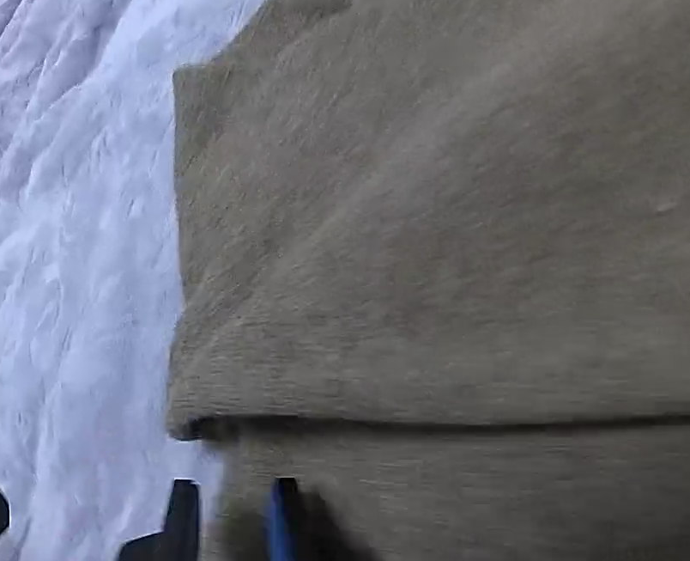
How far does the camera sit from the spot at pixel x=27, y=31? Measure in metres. Around 0.481 m.
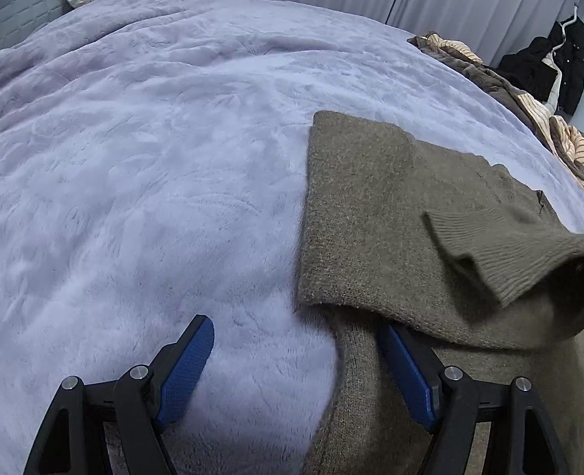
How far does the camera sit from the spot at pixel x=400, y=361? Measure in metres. Around 0.084 m.
